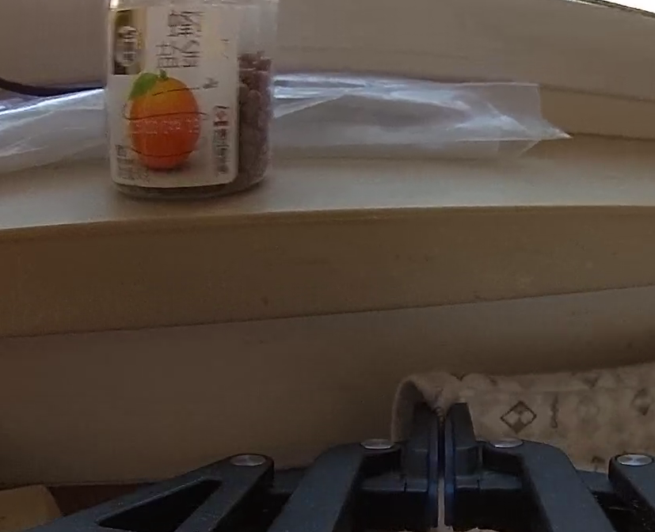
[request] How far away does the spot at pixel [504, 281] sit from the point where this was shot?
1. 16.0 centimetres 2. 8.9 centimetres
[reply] 1. 16.0 centimetres
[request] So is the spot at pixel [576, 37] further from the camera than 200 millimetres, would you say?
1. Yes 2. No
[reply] 1. Yes
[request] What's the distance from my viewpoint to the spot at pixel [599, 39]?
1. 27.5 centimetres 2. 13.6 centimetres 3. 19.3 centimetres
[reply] 1. 27.5 centimetres
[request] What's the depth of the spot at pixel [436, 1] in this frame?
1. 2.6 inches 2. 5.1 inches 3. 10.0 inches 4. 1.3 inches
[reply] 3. 10.0 inches
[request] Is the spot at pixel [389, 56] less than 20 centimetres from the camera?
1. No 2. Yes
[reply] 1. No
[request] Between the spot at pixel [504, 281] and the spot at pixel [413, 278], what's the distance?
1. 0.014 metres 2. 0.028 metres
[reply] 2. 0.028 metres
